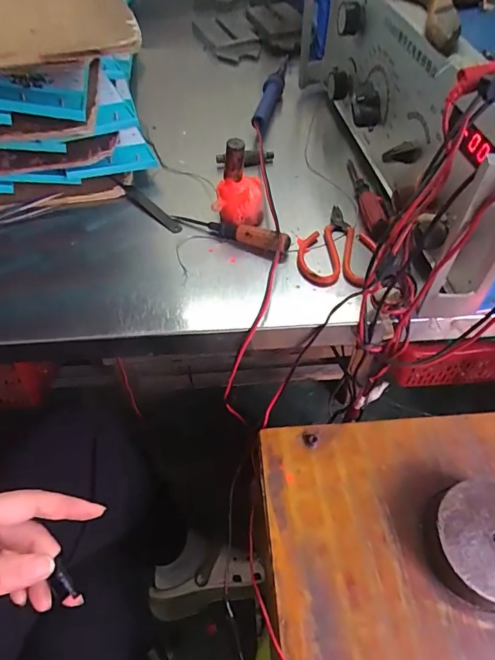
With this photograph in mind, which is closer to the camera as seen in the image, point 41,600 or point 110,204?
point 41,600

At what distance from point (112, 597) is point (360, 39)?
677mm

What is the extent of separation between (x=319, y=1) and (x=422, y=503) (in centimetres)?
69.7

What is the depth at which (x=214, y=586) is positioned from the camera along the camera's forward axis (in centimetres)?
73.8

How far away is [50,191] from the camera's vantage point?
0.47 metres

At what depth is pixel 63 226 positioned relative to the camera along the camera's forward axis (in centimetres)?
47.9

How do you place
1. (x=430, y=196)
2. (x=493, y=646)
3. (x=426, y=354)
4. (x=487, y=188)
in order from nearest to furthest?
(x=487, y=188), (x=430, y=196), (x=493, y=646), (x=426, y=354)

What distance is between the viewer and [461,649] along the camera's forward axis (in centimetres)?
34.2

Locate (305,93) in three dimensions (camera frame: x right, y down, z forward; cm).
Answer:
(8.4, -34.4, 64.2)

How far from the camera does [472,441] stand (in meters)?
0.43

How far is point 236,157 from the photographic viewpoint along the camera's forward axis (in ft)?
1.29

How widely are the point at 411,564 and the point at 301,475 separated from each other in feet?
0.38

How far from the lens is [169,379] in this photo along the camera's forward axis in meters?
1.00

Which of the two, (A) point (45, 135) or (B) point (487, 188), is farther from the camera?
(A) point (45, 135)

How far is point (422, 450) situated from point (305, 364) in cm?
59.1

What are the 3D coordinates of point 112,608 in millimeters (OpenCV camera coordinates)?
(-147, 302, 479)

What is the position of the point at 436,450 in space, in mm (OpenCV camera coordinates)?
(184, 117, 430)

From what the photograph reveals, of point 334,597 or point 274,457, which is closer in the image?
point 334,597

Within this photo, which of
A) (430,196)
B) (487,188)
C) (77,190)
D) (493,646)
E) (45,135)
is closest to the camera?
(487,188)

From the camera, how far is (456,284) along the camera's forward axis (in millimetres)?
394

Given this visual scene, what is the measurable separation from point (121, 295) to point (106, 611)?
13.45 inches

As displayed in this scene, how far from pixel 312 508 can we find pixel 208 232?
0.28 metres

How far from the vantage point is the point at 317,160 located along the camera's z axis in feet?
1.97
